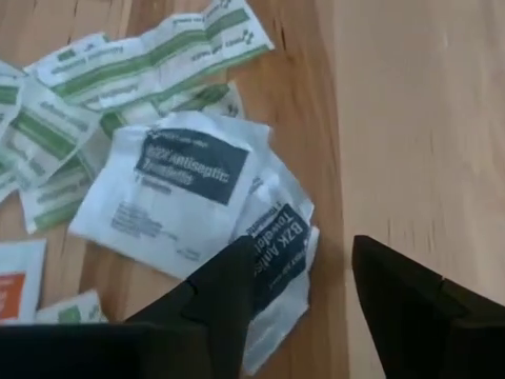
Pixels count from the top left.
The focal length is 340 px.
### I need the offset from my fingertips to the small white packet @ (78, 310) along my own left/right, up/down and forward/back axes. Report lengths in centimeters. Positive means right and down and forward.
(-7.3, 1.7, -1.0)

